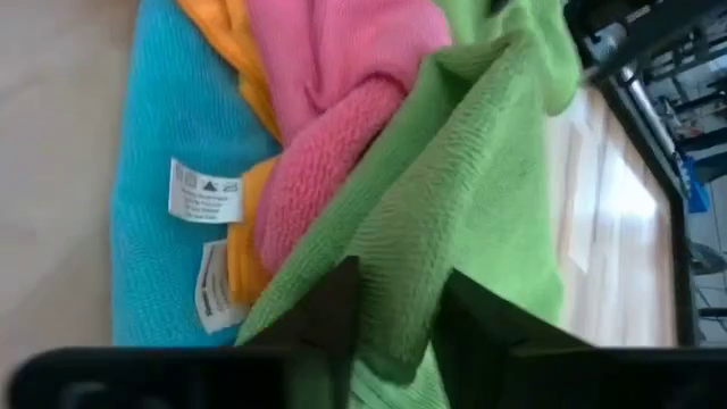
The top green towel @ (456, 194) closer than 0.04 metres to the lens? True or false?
False.
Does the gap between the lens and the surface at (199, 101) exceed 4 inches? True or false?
True.
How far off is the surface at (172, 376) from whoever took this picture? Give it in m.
0.036
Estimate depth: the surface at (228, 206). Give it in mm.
148
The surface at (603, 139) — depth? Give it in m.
0.502
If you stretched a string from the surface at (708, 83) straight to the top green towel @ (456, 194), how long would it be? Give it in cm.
518.6
